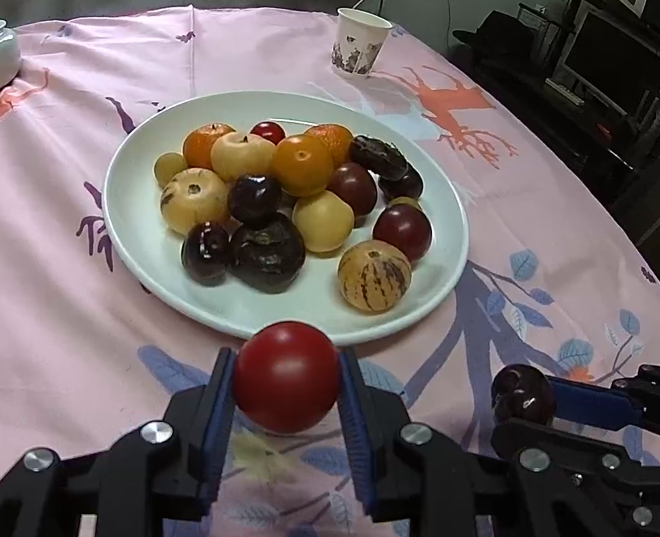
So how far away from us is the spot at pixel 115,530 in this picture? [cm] 4.8 cm
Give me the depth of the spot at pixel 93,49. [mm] 403 mm
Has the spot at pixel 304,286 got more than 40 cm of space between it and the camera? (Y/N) N
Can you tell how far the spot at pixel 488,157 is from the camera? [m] 0.403 m
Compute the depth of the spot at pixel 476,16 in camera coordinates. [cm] 118.2 cm
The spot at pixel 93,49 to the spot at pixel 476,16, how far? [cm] 132.0 cm
